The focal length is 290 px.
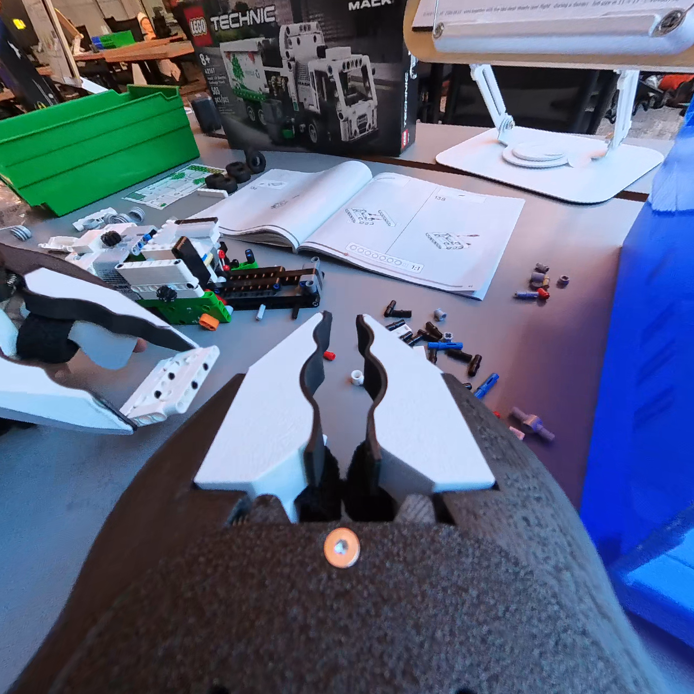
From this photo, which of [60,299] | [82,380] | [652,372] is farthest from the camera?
[82,380]

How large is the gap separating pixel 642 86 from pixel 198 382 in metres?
3.84

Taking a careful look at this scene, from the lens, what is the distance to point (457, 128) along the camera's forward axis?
0.49 metres

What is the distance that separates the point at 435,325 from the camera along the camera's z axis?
228mm

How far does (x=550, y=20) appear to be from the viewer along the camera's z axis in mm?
233

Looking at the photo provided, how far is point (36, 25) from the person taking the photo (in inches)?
34.58

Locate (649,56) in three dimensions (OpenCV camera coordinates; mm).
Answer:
(222, -212, 213)

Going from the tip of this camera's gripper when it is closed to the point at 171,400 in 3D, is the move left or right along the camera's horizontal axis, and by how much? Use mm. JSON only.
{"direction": "left", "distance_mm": 91}

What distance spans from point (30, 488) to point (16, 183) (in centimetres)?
46.9

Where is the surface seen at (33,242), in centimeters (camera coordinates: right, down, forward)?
(-44.7, -14.9, 41.5)

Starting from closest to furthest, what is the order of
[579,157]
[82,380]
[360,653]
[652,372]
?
1. [360,653]
2. [652,372]
3. [82,380]
4. [579,157]

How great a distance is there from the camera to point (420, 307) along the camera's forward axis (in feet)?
0.80

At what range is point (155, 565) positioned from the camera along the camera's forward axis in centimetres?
5.1

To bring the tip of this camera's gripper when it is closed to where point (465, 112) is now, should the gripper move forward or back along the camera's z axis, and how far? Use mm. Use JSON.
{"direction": "forward", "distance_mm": 970}

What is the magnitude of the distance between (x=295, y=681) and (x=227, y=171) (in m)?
0.58

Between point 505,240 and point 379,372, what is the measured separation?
25.9cm

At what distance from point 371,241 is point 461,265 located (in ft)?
0.30

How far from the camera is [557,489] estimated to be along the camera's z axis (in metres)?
0.06

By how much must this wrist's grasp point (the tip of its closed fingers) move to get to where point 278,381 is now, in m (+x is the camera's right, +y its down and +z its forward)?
(-0.021, 0.026, -0.061)

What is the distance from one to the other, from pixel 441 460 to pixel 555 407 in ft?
0.49

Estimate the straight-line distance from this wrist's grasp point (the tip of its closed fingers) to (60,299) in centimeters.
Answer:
16.7

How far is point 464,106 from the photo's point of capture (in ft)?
3.65

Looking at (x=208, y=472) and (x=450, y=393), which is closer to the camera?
(x=208, y=472)

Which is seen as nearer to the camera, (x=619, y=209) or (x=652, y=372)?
(x=652, y=372)

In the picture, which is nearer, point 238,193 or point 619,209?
point 619,209

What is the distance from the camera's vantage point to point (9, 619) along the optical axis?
142mm

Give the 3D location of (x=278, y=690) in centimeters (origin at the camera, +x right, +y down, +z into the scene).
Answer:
(-0.9, 4.3, 3.6)
